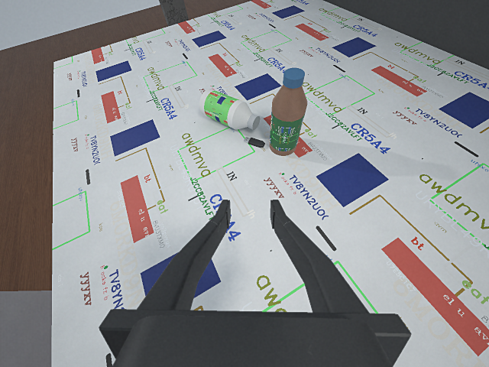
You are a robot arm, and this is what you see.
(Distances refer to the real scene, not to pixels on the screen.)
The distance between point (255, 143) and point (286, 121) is 10.2 centimeters.
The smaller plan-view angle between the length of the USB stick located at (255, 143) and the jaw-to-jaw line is 25 degrees.
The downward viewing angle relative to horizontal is 60 degrees.
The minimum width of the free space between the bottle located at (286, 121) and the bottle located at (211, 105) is 3.9 centimeters.
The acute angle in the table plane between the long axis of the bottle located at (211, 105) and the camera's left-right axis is 35 degrees.
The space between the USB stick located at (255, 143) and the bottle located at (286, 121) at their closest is 0.9 centimeters.
